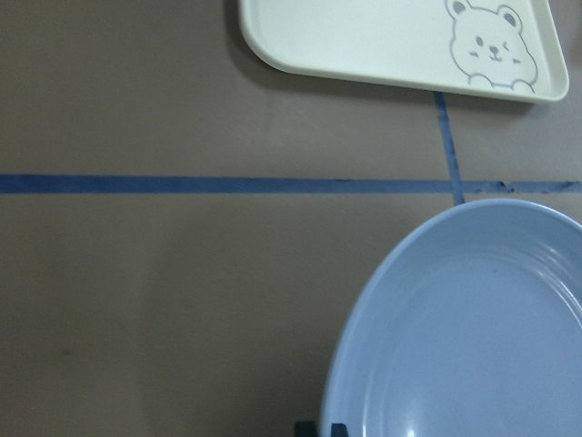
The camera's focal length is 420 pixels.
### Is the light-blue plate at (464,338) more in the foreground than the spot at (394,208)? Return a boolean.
true

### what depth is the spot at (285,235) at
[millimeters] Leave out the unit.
255

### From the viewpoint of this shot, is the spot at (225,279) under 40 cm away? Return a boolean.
true

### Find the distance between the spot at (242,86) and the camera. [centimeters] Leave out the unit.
26.6

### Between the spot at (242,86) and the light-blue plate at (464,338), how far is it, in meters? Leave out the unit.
0.191

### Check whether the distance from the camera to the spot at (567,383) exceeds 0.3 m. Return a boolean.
false

